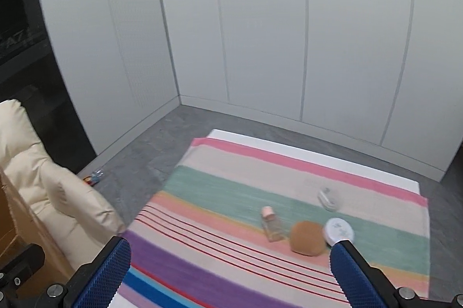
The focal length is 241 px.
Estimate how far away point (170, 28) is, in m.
1.32
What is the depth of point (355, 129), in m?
1.14
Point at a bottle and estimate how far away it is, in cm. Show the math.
Position in the image: (272, 224)
Edges: (263, 206), (278, 241)
Apparent size = sqrt((278 - 263)^2 + (241 - 206)^2) = 38 px
Physical size ≈ 6.6 cm
Depth = focal length * physical size / apparent size = 241 * 6.6 / 38 = 41.9 cm
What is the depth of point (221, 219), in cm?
43.4
